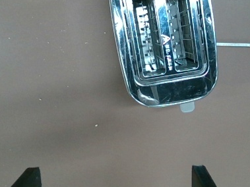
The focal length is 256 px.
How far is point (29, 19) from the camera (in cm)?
56.9
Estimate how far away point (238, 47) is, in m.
0.577
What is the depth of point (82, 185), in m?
0.632
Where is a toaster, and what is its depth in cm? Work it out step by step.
Position in the image: (163, 24)
Edge pixels: (114, 32), (213, 18)
Span in the image = sqrt((213 - 114)^2 + (32 - 18)^2) = 100 px
Physical span ≈ 15.5 cm
Distance = focal length * physical span / span in the image = 256 * 15.5 / 100 = 39.7 cm
